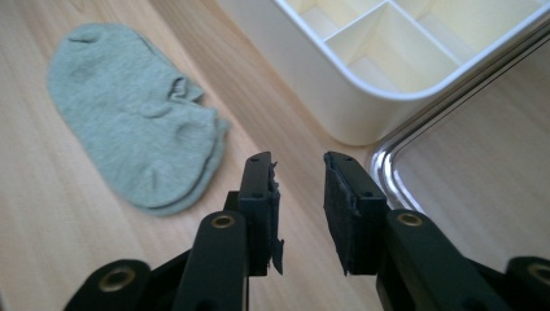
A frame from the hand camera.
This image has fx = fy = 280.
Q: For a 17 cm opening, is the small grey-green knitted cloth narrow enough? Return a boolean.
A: True
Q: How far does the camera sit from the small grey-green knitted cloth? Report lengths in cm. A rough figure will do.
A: 19 cm.
